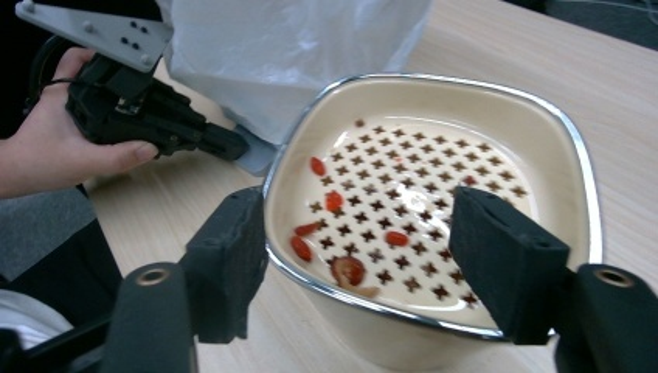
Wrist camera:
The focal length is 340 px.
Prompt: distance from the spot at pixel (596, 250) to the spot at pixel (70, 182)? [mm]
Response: around 343 mm

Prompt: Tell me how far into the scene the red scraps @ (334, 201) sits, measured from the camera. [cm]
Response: around 18.2 cm

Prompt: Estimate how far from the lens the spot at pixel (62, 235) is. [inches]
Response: around 42.6 in

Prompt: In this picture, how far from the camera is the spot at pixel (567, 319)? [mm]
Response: around 67 mm

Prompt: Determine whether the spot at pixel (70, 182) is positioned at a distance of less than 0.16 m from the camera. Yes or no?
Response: no

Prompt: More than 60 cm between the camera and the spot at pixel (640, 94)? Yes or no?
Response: no

